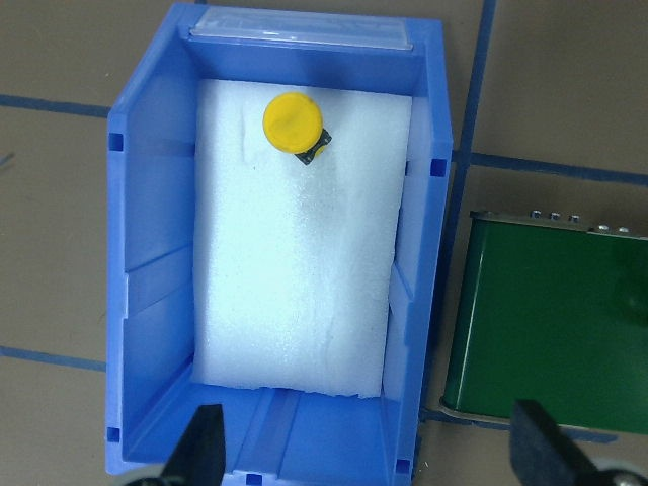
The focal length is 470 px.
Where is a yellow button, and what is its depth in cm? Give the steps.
Pixel: (294, 124)
Endpoints: (271, 101), (314, 144)
Apparent size = sqrt((314 - 271)**2 + (144 - 101)**2) = 61 px
True size ~ 3.8 cm
Depth = focal length * true size / apparent size = 470 * 3.8 / 61 = 29.3 cm
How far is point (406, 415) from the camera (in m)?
0.294
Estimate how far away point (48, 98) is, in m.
0.417
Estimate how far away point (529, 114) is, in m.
0.393
